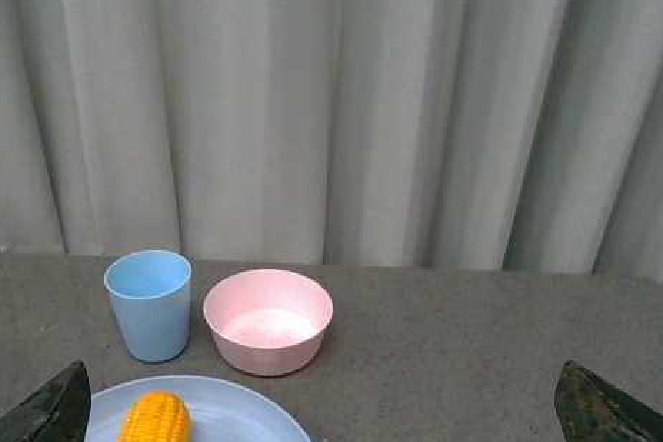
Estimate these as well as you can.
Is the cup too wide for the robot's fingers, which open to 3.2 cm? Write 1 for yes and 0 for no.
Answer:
1
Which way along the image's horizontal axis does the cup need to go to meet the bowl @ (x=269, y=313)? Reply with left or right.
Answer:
right
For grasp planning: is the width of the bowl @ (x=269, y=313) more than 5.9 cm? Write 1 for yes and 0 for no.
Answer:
1
